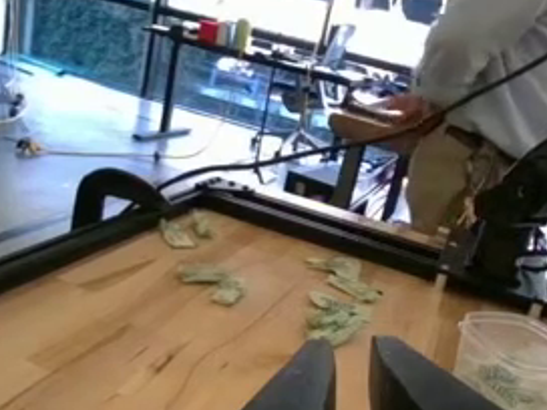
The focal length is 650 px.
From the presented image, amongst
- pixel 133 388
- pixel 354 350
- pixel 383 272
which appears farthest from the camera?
pixel 383 272

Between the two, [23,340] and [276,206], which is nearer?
[23,340]

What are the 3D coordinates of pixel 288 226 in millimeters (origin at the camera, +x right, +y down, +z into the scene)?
(19, 27, 801)

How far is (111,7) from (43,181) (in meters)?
1.364

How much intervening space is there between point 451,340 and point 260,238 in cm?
26.2

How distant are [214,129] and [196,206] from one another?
3.446m

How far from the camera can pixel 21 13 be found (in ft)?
14.764

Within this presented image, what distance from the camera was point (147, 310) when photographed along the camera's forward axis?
20.96 inches

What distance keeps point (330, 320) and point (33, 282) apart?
0.838 ft

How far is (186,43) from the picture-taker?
3.858 meters

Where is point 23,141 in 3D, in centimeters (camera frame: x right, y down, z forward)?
(-149.1, -37.0, 397.8)

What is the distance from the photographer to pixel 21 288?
0.520 meters

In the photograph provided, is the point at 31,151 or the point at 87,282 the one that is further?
the point at 31,151

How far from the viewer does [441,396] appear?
0.080 m

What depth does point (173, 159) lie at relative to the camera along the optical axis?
13.094ft

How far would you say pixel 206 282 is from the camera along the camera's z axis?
23.93 inches

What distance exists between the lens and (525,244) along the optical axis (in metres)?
0.732

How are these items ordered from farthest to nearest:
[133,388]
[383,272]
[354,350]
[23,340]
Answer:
1. [383,272]
2. [354,350]
3. [23,340]
4. [133,388]

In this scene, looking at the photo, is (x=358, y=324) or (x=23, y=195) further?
(x=23, y=195)

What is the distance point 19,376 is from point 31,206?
9.882ft

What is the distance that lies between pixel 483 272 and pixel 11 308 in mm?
510

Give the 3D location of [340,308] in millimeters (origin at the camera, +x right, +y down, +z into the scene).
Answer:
(65, 100, 617)

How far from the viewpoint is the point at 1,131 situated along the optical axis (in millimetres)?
4267
